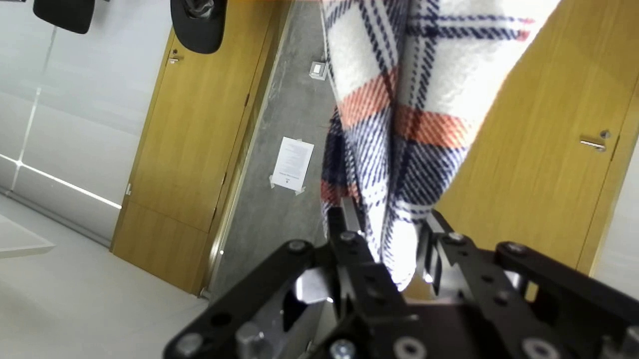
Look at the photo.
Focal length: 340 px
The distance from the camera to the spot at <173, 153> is 2.95 meters.
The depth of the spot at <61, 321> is 1.99 meters.
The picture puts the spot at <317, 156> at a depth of 2.02 meters.
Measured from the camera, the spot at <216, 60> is 2.86 meters away.
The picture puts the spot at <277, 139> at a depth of 2.11 meters.
